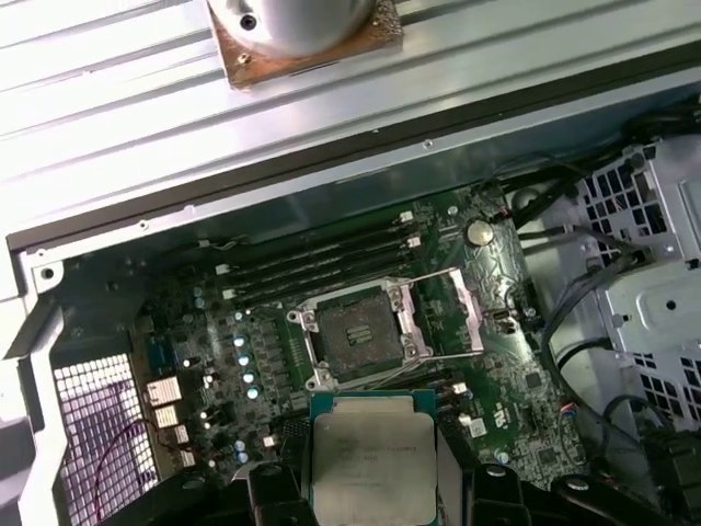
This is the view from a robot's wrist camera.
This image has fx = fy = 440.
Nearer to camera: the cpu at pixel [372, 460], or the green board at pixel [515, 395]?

The cpu

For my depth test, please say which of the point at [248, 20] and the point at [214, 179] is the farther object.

The point at [248, 20]

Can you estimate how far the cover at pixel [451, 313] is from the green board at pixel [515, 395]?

80 mm

